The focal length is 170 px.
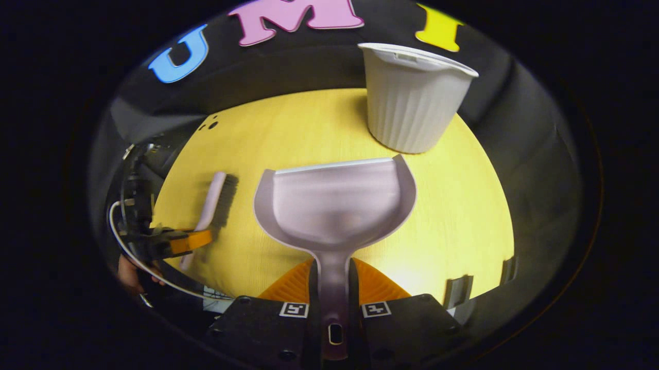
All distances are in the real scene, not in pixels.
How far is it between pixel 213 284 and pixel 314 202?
0.36m

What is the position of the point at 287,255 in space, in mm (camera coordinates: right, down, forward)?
(-79, 137, 271)

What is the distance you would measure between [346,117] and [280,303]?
0.48 meters

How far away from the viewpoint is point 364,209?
17.5 centimetres

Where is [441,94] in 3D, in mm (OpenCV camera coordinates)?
(171, -166, 170)

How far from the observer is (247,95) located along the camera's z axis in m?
0.51

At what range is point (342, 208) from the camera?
179mm

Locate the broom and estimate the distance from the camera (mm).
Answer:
[210, 202], 272 mm

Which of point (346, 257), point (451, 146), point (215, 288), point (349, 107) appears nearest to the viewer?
point (346, 257)

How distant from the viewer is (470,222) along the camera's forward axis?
0.25 meters

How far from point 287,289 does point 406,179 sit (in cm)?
16.2

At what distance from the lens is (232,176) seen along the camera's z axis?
1.299 feet

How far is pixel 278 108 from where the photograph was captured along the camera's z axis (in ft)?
1.67

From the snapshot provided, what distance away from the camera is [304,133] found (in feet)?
1.38

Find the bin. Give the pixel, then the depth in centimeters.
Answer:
(412, 98), 20.4 centimeters

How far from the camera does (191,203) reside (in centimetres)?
38.0

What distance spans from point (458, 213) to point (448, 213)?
0.094 feet

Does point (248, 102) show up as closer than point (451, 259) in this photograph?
No

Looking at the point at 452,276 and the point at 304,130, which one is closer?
the point at 452,276
